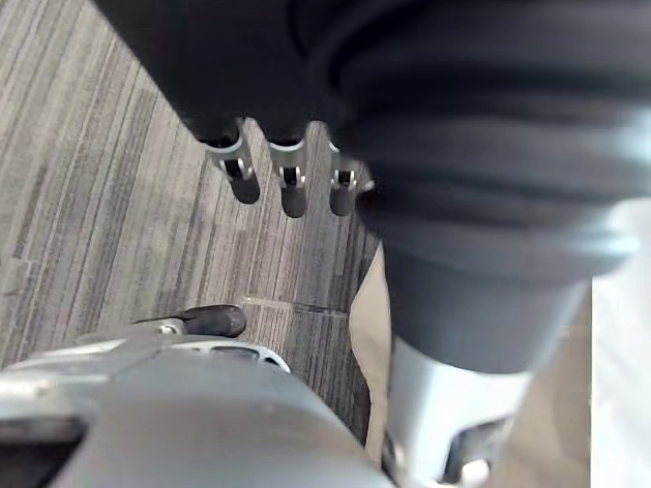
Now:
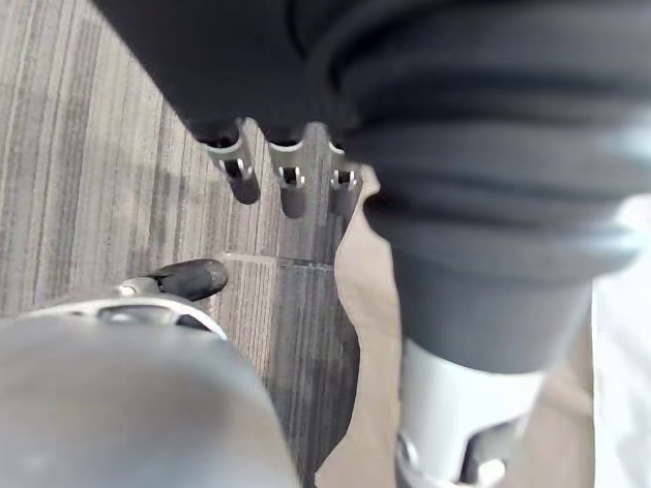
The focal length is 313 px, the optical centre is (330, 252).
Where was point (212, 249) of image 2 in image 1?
[234, 293]
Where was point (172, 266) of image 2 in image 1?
[196, 309]
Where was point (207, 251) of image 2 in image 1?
[229, 295]
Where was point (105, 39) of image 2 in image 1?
[159, 106]
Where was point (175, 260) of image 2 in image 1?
[199, 302]
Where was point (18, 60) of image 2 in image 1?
[82, 120]
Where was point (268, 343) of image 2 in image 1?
hidden
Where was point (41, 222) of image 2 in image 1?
[83, 261]
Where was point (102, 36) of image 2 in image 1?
[157, 103]
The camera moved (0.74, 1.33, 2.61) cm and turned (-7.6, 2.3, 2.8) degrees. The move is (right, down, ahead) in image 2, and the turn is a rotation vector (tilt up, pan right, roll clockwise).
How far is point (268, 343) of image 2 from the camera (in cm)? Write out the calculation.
In image 1: hidden, so can't triangulate
Estimated depth ≈ 58.4 cm
